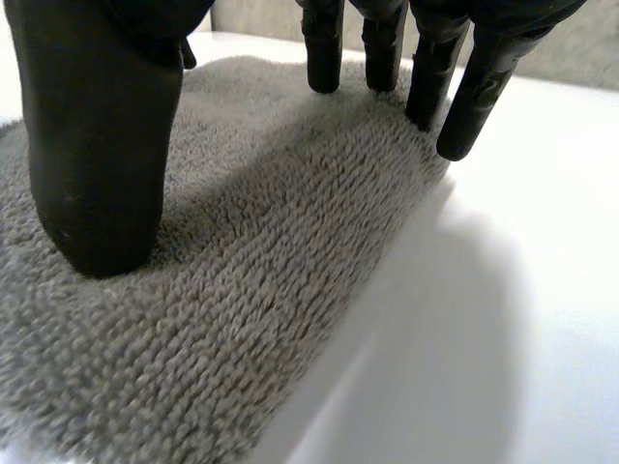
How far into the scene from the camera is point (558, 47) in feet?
1.725

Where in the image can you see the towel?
[242,271]

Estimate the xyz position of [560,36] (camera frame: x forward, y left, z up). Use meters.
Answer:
(0.520, -0.351, 0.266)

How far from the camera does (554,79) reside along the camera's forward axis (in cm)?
54.3

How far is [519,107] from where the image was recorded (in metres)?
0.450

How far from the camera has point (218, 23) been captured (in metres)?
0.880

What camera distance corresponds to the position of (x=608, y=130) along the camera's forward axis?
391mm

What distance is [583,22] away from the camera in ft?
1.640

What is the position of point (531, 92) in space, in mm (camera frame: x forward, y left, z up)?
(502, -300, 182)

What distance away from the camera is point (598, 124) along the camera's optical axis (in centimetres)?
40.7

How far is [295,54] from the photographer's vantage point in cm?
67.7
